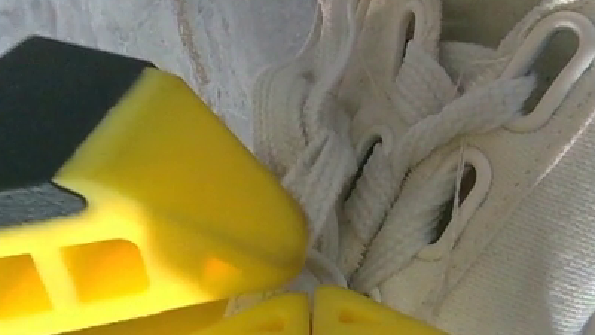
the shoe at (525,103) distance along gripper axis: 29 millimetres
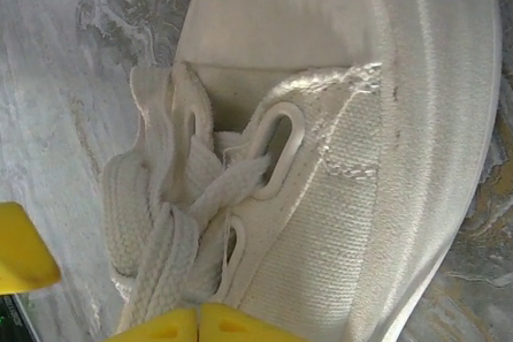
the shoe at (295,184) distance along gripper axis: 20 millimetres
